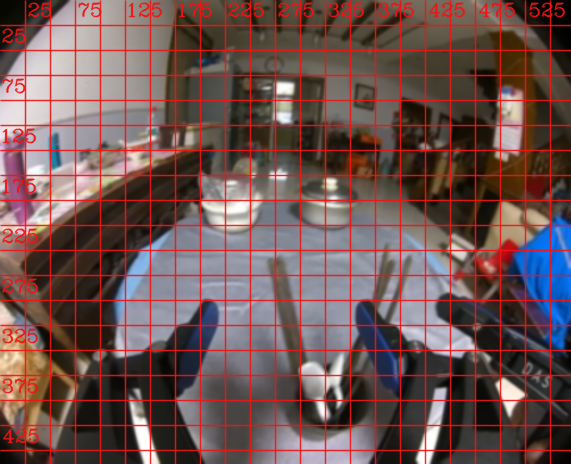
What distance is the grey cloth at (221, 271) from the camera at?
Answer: 48cm
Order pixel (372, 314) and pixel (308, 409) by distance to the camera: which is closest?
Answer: pixel (372, 314)
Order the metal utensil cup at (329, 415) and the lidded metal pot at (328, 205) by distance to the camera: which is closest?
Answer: the metal utensil cup
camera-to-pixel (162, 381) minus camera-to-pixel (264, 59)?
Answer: -329cm
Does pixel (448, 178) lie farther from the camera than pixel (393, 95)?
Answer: no
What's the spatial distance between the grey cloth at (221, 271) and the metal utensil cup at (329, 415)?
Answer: 38cm
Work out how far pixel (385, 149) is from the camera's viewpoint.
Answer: 435cm
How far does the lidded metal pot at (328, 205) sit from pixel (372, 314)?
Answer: 56cm
